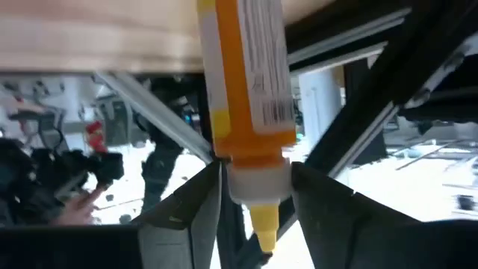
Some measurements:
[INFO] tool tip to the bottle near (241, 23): 6.3 centimetres
